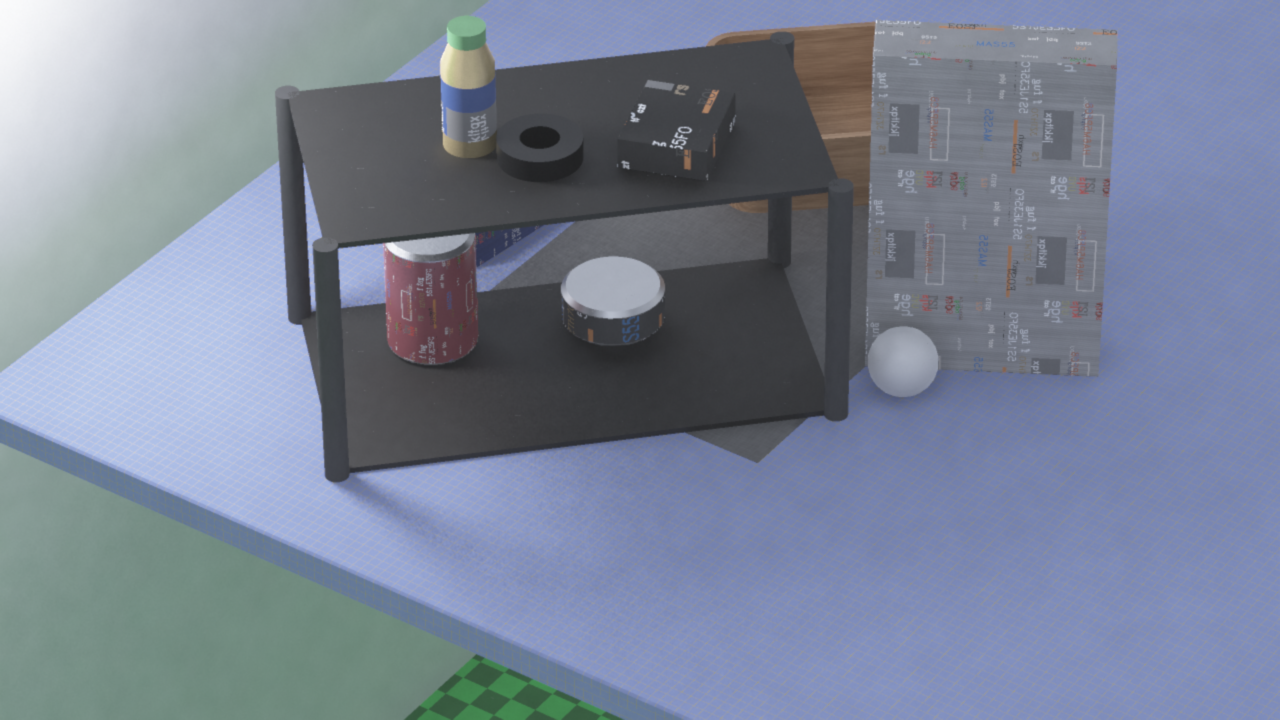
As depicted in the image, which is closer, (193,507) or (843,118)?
(193,507)

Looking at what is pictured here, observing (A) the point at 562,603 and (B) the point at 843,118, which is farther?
(B) the point at 843,118

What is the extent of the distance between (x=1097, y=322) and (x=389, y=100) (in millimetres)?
594

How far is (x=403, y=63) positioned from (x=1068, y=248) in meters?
0.852

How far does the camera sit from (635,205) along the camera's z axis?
3896mm

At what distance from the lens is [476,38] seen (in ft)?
12.775

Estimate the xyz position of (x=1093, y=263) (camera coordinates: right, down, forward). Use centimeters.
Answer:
(36.1, -7.7, 402.0)

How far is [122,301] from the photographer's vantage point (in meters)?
4.179

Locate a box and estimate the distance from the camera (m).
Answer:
[991,192], 3.988 m

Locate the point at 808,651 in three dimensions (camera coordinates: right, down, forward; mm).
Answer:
(127, 220, 3811)

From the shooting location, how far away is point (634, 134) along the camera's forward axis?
12.877 ft

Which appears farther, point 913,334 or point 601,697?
point 913,334

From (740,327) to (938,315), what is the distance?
0.174 m

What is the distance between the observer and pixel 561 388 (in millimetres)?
4070

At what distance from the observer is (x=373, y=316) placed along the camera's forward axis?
415.0 centimetres

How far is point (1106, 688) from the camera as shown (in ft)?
12.382

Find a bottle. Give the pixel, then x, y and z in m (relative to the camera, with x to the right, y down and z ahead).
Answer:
(468,90), at (-0.133, -0.209, 3.912)

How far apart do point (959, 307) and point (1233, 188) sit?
364 mm

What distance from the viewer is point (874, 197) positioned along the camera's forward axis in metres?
4.000
